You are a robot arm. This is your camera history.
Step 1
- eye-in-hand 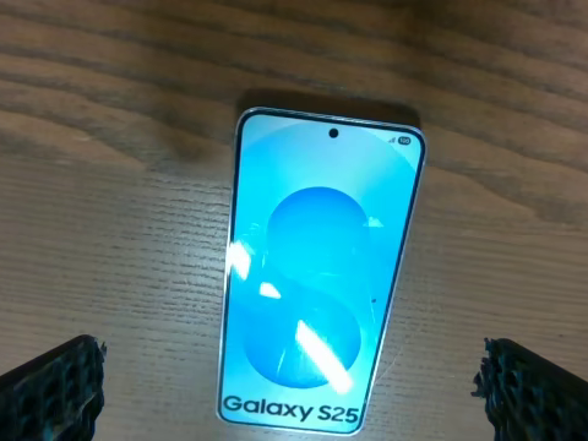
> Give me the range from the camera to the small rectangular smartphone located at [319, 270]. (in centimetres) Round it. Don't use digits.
sixteen centimetres
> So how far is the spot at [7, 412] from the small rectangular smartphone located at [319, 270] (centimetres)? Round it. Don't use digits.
eleven centimetres
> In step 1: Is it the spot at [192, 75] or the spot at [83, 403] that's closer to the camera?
the spot at [83, 403]
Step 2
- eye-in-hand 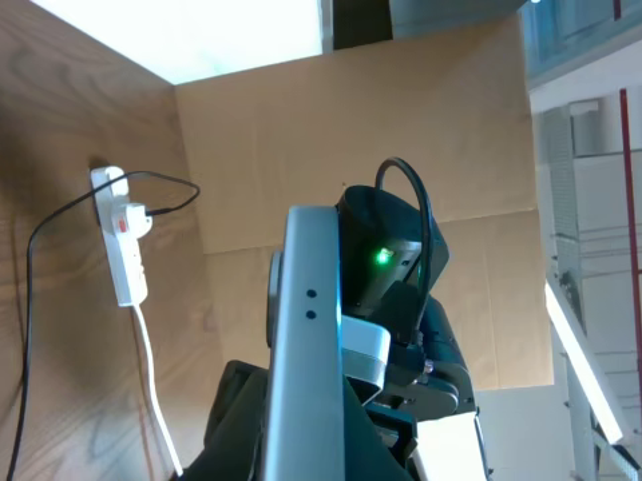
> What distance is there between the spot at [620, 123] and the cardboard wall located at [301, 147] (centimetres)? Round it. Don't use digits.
three hundred ten centimetres
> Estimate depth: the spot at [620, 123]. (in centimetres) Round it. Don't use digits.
three hundred seventeen centimetres
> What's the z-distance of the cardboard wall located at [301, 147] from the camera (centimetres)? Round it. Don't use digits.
one hundred one centimetres
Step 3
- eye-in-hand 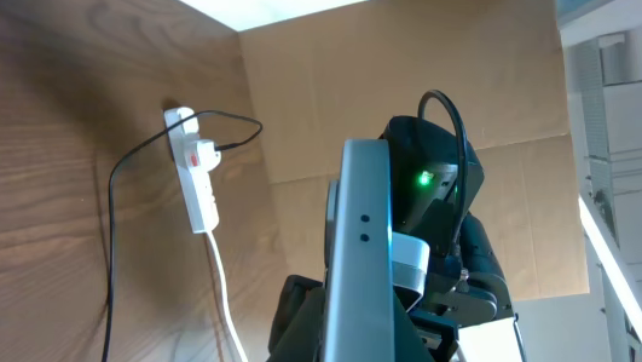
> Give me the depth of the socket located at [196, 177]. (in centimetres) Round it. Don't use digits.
sixty-five centimetres
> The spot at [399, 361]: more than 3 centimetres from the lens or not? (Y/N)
Y
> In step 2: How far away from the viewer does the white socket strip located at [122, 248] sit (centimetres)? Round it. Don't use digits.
sixty-one centimetres
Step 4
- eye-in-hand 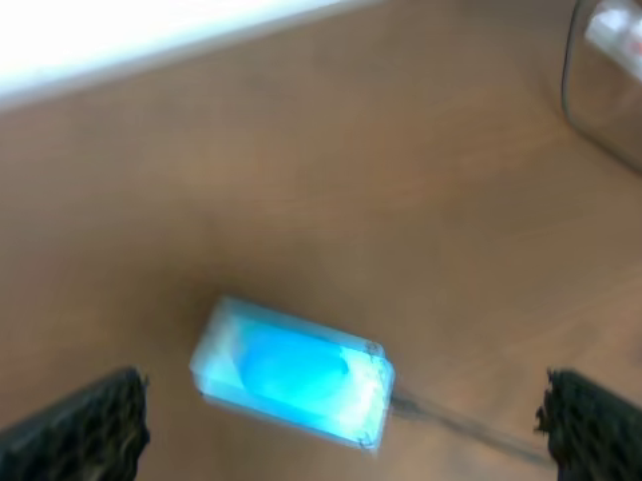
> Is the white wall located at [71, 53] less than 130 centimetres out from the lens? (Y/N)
Y
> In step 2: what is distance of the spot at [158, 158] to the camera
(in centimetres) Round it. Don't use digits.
eighty-five centimetres
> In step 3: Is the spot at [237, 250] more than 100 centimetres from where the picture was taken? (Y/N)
N
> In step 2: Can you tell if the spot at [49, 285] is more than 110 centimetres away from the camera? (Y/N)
N
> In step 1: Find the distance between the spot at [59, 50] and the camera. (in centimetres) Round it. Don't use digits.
fourteen centimetres
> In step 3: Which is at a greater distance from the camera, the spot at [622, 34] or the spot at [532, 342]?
the spot at [532, 342]
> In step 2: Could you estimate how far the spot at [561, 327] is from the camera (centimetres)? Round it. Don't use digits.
three hundred thirty-five centimetres
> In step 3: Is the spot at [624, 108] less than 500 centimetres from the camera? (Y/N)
Y
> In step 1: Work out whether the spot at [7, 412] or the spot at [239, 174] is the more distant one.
the spot at [239, 174]
